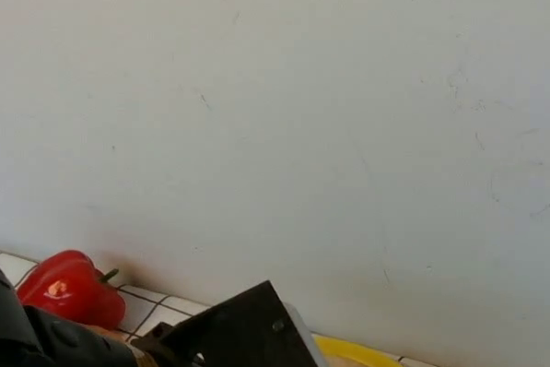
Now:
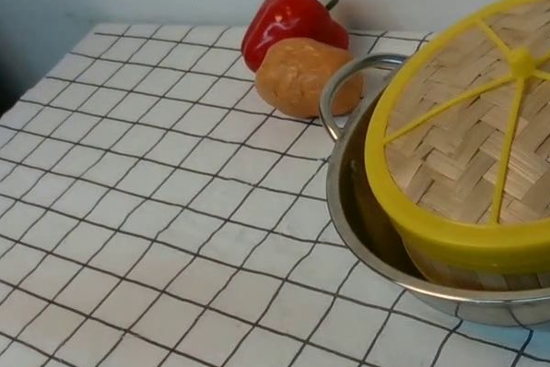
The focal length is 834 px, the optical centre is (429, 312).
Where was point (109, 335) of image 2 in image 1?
out of view
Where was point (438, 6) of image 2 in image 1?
[216, 291]
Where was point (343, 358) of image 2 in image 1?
out of view
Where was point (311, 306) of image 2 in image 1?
out of view
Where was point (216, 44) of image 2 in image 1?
out of view
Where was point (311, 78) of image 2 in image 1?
out of view
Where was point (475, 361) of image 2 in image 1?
out of view
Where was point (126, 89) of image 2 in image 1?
out of view
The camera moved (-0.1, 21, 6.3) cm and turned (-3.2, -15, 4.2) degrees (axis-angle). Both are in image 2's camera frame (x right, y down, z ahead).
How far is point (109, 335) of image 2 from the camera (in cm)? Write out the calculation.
Same point in image 1: out of view, so can't triangulate
Depth by eye ≈ 61.9 cm
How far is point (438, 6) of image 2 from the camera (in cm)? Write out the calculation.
Same point in image 1: (216, 291)
Lens distortion: small
Without the rotation = (216, 291) rotated by (3.2, 15, -4.2) degrees = (436, 253)
Parallax in y = 253 − 6 = 247 px
Pixels from centre = 253 − 312 = -59 px
Depth = (focal length × move down − pixels from centre × move ahead) / parallax = (834 × 21 − (-59) × 6.3) / 247 = (17514 − (-371.7)) / 247 = 17885.7 / 247 = 72.4 cm
